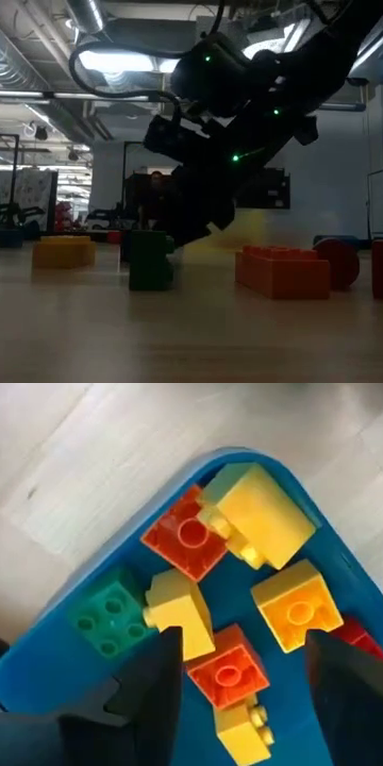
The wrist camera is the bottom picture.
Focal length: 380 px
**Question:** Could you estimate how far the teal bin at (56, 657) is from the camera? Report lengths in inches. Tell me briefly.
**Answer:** The teal bin at (56, 657) has a depth from the camera of 6.3 inches.

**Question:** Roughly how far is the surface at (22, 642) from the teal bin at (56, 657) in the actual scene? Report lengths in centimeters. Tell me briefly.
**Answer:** Going straight from the surface at (22, 642) to the teal bin at (56, 657) covers 3.8 centimeters.

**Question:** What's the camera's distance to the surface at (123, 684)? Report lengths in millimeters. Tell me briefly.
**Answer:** From where the picture was taken, the surface at (123, 684) is about 71 millimeters away.

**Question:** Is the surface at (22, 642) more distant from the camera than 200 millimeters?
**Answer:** no

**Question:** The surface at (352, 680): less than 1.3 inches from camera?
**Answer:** no

